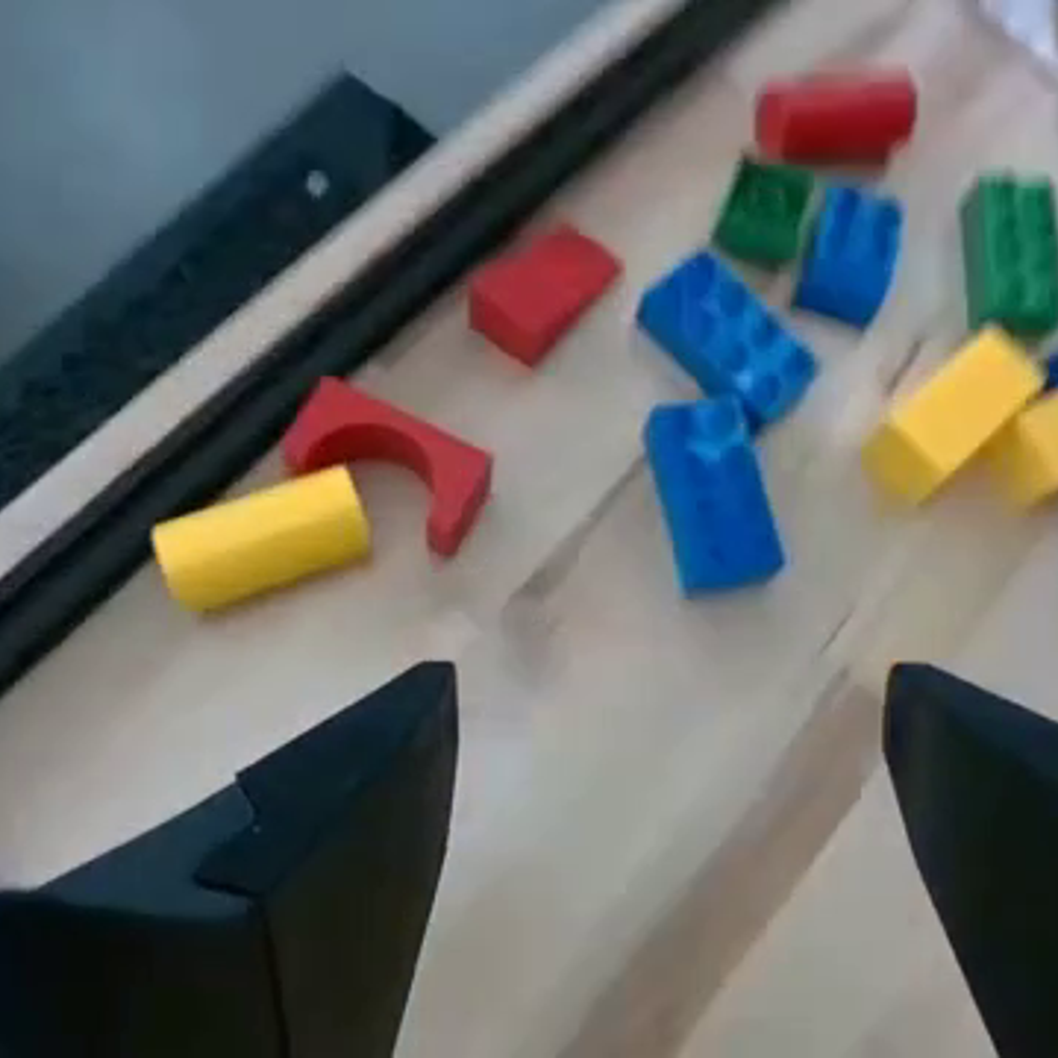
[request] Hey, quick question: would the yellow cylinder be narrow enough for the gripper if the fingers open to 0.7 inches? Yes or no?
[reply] no
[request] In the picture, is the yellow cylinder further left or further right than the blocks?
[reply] left
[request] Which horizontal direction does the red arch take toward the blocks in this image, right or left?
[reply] right
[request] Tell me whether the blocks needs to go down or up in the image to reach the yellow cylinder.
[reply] down
